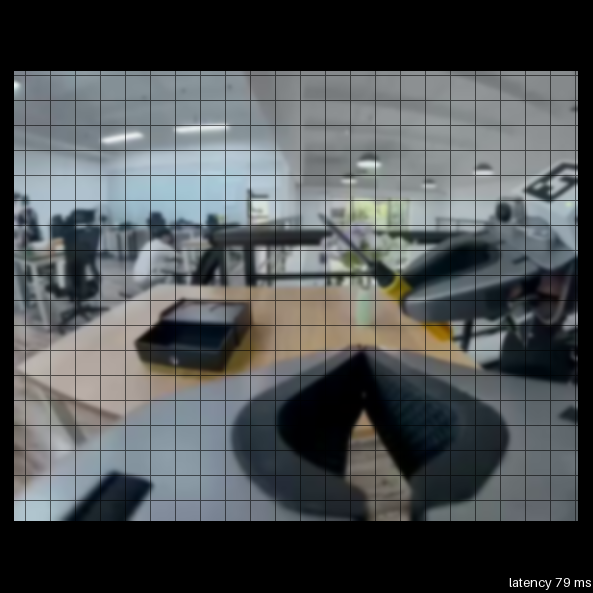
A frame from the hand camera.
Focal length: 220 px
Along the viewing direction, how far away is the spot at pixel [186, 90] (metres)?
About 3.41 meters
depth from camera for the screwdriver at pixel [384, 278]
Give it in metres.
About 0.15 meters
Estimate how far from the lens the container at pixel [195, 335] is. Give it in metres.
About 0.68 meters
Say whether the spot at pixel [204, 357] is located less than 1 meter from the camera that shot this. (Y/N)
Y
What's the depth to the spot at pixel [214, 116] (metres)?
About 4.39 meters
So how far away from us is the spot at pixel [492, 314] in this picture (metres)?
About 0.12 meters
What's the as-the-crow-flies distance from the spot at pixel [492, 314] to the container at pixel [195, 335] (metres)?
About 0.72 meters
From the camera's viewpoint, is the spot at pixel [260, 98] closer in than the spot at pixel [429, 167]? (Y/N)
Y
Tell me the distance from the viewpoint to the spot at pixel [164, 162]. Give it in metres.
About 4.96 meters
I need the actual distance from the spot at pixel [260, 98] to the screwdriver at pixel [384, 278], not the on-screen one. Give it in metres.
About 2.31 meters
